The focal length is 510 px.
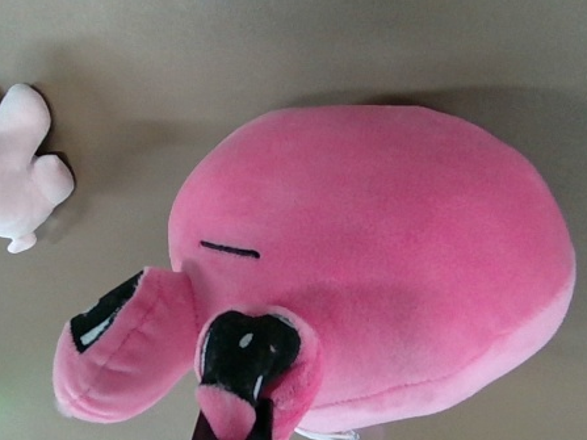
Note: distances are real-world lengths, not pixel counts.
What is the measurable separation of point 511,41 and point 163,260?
0.975ft

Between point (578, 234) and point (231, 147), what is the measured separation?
19.4cm

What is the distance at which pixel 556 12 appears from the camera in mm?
243

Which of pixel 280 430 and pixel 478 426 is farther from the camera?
pixel 478 426

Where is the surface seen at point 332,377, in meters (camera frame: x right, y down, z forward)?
(0.013, 0.051, 0.163)

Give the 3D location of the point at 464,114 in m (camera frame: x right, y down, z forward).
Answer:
(0.091, -0.056, 0.277)

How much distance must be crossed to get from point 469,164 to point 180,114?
214mm

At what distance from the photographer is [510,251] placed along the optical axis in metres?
0.189

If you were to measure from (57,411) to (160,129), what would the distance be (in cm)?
44.4

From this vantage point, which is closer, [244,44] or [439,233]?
[439,233]

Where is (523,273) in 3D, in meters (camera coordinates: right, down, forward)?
(0.084, 0.020, 0.188)

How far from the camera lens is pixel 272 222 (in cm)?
18.5

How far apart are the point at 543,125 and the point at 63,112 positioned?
0.338 m

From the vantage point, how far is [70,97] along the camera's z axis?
15.27 inches

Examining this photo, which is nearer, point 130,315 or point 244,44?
point 130,315

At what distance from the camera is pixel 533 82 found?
25.8 cm

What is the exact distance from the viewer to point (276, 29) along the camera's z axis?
11.81 inches

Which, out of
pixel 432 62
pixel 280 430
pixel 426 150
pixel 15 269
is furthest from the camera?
pixel 15 269

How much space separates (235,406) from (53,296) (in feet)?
1.475

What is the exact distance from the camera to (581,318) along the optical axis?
298mm

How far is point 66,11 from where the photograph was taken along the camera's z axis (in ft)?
1.167

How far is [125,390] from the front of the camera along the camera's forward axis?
15.8cm

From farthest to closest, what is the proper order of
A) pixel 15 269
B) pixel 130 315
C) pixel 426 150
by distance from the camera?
1. pixel 15 269
2. pixel 426 150
3. pixel 130 315
